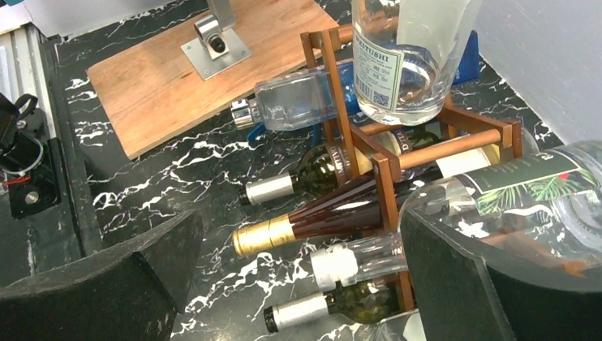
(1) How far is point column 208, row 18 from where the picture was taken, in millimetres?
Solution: 586
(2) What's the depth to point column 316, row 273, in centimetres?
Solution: 27.4
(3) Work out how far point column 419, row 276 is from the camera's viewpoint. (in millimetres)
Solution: 127
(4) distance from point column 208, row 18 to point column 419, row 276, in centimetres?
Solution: 58.0
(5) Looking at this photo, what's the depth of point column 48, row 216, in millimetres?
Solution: 543
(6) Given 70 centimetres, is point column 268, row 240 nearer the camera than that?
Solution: yep
